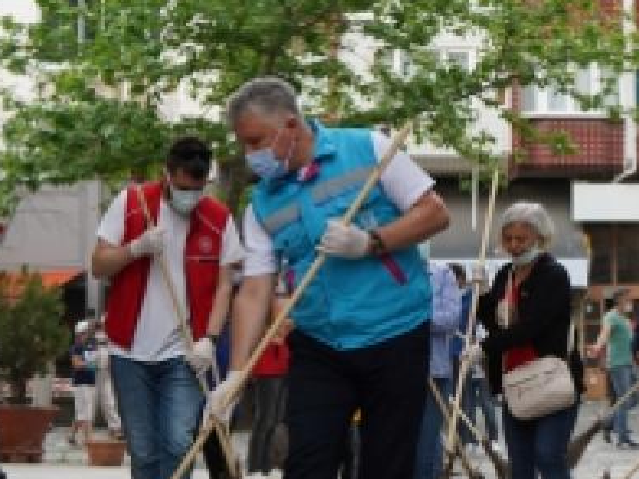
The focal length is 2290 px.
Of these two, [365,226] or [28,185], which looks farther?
[28,185]

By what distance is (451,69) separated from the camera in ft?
107

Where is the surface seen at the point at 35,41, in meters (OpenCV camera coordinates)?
(-4.26, -2.97, 34.83)

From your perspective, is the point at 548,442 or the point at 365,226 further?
the point at 548,442

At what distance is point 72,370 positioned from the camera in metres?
39.2

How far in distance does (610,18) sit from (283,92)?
95.4 feet

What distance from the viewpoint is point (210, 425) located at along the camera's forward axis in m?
8.01

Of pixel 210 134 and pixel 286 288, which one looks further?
pixel 210 134

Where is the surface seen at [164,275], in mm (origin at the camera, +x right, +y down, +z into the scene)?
(-669, 155, 10001)

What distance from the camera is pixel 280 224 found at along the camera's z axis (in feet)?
25.1

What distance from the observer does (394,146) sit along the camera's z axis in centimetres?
747

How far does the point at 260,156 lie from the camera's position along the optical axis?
296 inches

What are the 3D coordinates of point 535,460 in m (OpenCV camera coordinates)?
(1.05, 1.07, 11.13)

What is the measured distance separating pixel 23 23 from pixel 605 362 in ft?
33.9

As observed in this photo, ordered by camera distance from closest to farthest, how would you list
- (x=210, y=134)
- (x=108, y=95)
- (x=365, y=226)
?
(x=365, y=226) → (x=210, y=134) → (x=108, y=95)

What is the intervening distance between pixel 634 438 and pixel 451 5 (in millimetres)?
6703

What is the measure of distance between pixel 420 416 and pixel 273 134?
1.03 m

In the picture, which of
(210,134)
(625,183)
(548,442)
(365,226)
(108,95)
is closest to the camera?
(365,226)

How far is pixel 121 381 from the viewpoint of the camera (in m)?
10.4

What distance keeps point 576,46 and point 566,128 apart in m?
13.6

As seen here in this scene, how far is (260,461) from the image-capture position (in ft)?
55.6

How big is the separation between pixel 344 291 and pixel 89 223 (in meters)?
42.5

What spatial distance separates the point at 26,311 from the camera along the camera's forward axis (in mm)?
27498
